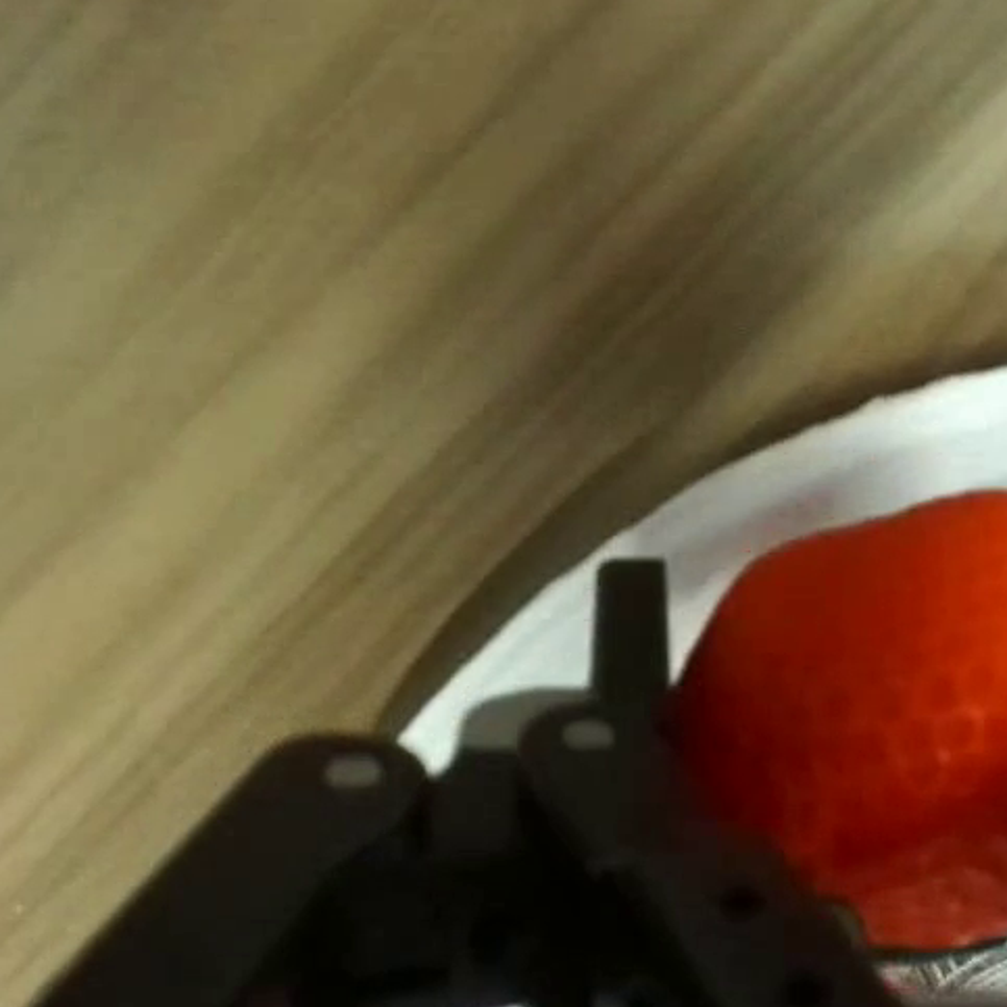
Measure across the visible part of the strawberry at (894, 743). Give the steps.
True size ≈ 4.1 cm
Edges: (841, 529), (946, 947)
Size in the image = √((946 - 841)² + (947 - 529)²) = 431 px
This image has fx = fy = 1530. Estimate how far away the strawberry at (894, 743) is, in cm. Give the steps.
Depth = focal length · true size / size in the image = 1530 · 4.1 / 431 = 14.6 cm
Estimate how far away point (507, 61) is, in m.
0.170
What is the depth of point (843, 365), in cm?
20.2
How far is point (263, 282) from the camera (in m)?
0.177
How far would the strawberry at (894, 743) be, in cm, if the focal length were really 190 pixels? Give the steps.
Depth = focal length · true size / size in the image = 190 · 4.1 / 431 = 1.8 cm
